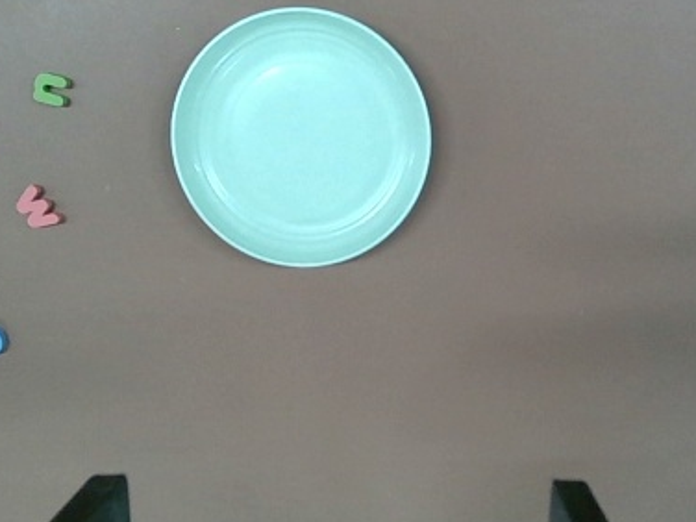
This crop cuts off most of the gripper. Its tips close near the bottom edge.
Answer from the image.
three-part fingertip move to the blue plate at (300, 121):
58 mm to the left, then 103 mm up, then 417 mm forward.
